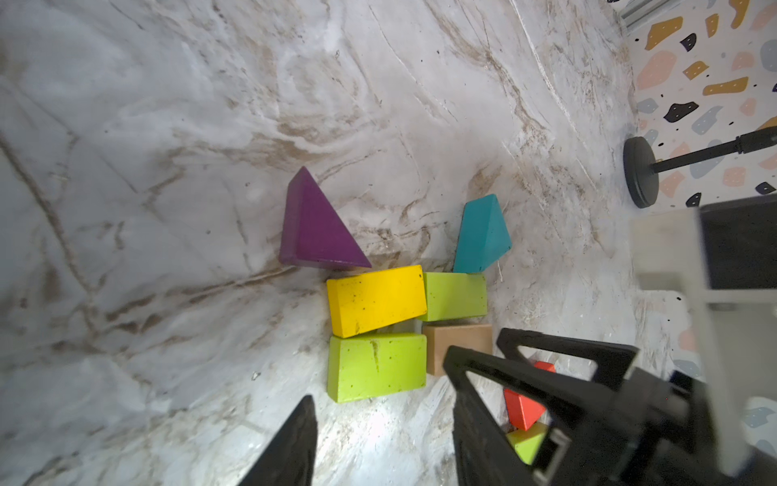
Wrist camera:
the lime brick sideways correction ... Left 0.4cm
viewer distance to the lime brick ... 15.4cm
